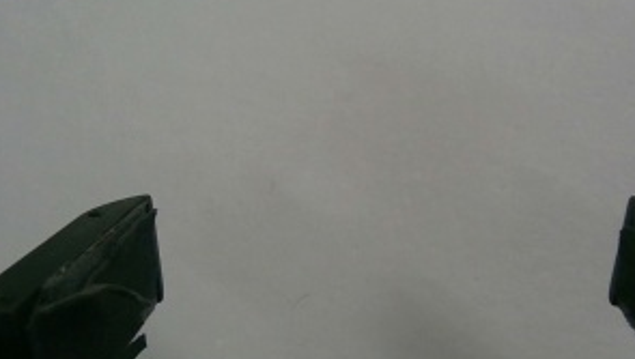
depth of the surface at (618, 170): 6.7 inches
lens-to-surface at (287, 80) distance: 8.2 inches
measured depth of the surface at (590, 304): 5.8 inches
